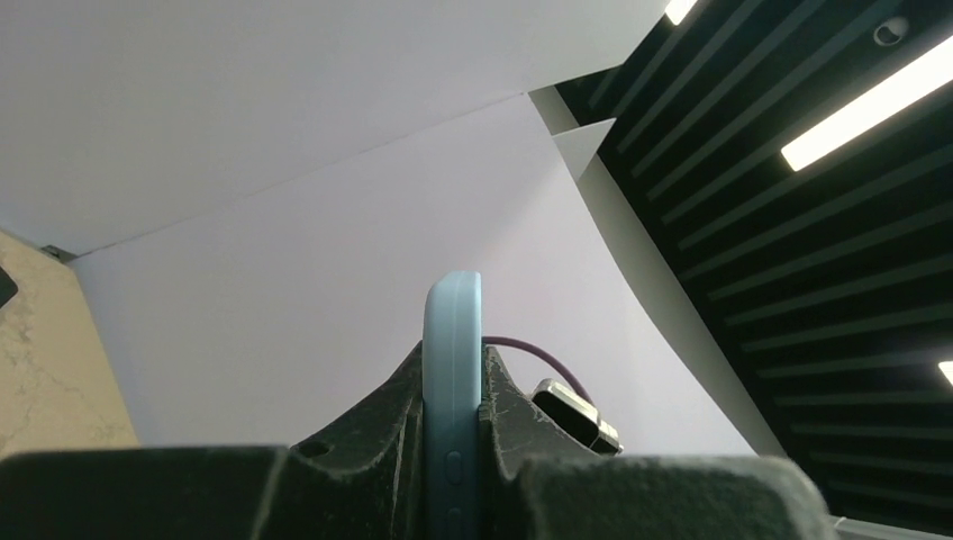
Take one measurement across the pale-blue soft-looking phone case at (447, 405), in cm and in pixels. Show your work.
True span ≈ 1.1 cm
Opposite edges: (424, 405), (478, 405)
Span in pixels = 478 - 424 = 54 px
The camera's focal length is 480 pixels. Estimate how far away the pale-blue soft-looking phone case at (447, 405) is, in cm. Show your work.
Distance = focal length · true span / span in pixels = 480 · 1.1 / 54 = 9.8 cm
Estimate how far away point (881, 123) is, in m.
1.51
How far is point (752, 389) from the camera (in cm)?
249.2
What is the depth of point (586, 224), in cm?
103.2
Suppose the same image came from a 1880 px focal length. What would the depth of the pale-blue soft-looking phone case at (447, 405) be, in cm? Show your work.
Distance = focal length · true span / span in pixels = 1880 · 1.1 / 54 = 38.3 cm
